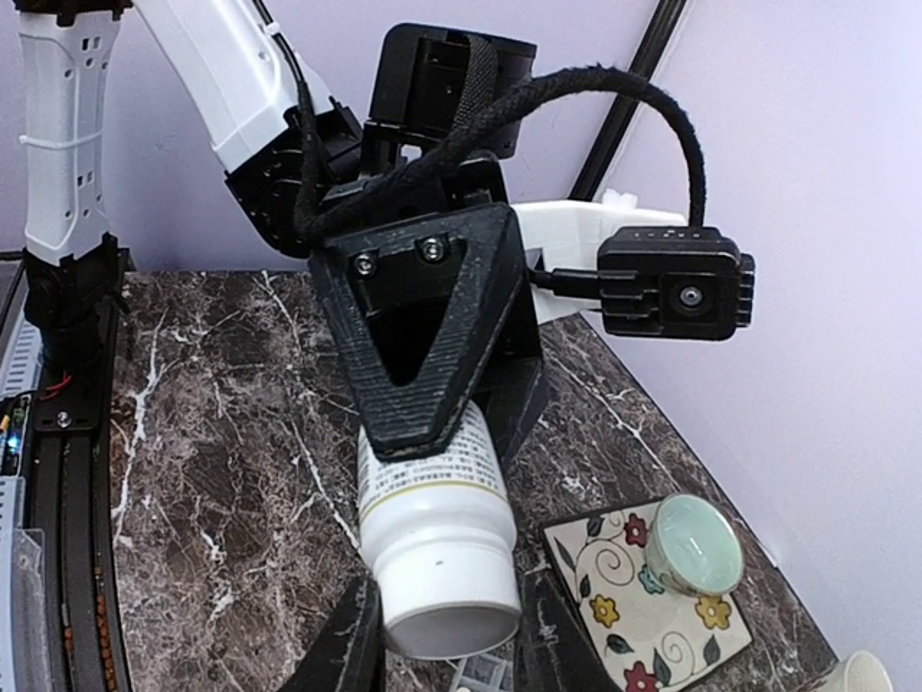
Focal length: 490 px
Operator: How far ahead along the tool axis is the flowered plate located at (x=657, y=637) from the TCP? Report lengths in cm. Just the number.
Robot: 16.9
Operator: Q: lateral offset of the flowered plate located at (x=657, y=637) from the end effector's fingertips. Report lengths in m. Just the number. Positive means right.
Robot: +0.200
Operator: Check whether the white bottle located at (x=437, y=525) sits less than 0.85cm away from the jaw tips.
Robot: no
